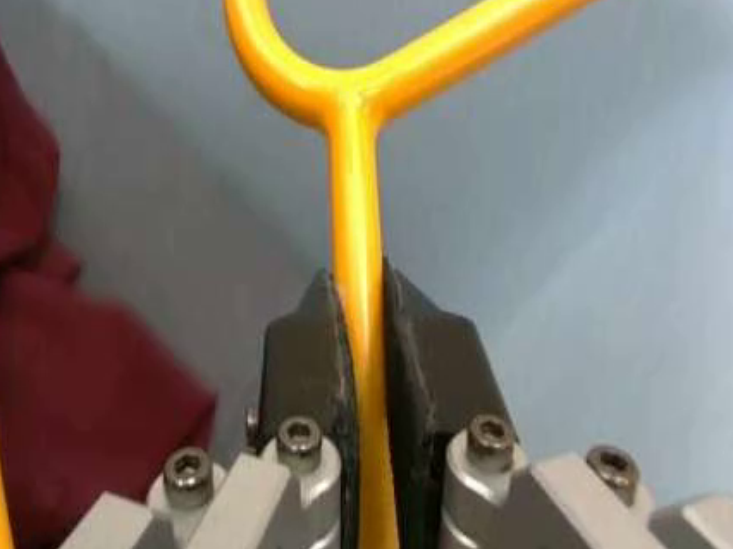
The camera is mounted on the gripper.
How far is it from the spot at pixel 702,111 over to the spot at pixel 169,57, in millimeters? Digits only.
396
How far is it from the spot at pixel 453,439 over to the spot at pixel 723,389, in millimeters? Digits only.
261
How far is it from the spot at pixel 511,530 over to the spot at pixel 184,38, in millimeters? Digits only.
439
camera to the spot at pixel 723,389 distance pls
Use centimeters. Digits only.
29.4
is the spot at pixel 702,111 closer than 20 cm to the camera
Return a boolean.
False
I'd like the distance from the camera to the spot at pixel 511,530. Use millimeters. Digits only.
80
